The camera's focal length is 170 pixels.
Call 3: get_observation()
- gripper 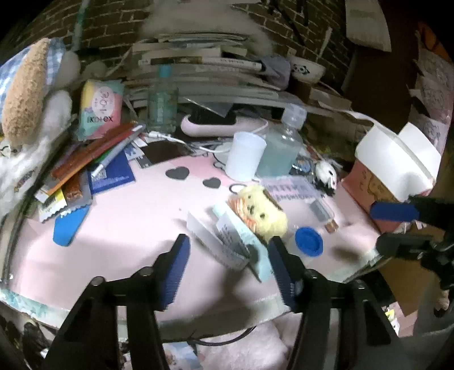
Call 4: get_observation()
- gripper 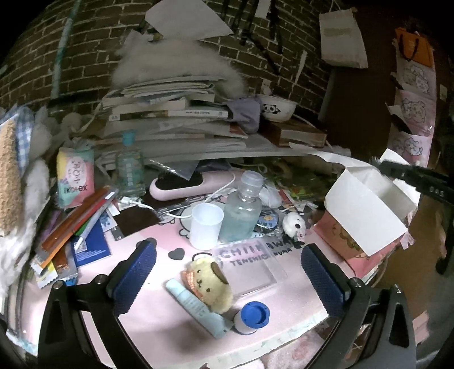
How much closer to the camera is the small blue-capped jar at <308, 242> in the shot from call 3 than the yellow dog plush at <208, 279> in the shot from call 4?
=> 0.037 metres.
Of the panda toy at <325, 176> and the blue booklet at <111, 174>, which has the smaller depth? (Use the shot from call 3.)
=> The blue booklet.
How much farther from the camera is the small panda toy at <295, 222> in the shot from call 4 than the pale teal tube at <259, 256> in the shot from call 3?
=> 0.128 metres.
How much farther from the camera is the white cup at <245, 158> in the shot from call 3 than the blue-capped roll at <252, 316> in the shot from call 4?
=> 0.062 metres.
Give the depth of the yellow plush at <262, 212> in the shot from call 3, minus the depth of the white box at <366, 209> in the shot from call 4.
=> -0.032 metres.
